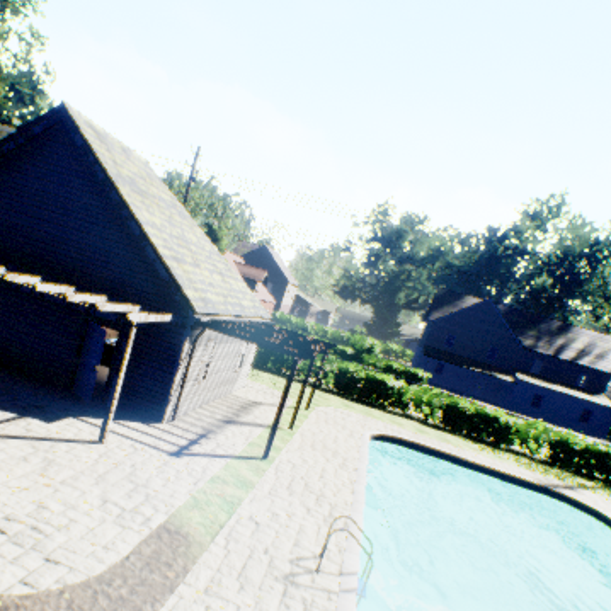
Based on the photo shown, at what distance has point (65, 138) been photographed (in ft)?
52.2

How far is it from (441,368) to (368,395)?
37648 millimetres

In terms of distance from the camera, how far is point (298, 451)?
1702cm

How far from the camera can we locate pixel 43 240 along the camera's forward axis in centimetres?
1590

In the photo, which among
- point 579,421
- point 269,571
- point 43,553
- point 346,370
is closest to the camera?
point 43,553

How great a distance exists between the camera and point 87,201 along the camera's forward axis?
15.8 metres

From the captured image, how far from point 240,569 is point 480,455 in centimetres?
2115

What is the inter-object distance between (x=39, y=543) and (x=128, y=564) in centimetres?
135

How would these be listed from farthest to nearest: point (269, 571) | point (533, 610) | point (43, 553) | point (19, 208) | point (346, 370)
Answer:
point (346, 370) > point (533, 610) > point (19, 208) > point (269, 571) > point (43, 553)

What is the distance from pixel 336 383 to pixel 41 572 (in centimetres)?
2715

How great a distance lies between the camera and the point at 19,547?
6.98 meters

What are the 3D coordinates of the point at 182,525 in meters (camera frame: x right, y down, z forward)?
(-2.26, 4.06, 9.39)

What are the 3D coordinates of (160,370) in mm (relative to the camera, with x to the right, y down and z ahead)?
(-4212, 1892, 15292)

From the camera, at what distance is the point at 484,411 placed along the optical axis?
32104 millimetres

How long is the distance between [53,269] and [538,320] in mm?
65657

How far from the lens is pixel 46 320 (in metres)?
15.8

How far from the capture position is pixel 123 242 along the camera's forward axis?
15.6 m

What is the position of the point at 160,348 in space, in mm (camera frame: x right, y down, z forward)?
(-4196, 1252, 15315)

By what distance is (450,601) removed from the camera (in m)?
15.5

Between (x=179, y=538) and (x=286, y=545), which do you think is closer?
(x=179, y=538)

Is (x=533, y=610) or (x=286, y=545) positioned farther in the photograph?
(x=533, y=610)

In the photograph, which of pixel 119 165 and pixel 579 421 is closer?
pixel 119 165

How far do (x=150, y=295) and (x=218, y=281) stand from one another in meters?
4.44
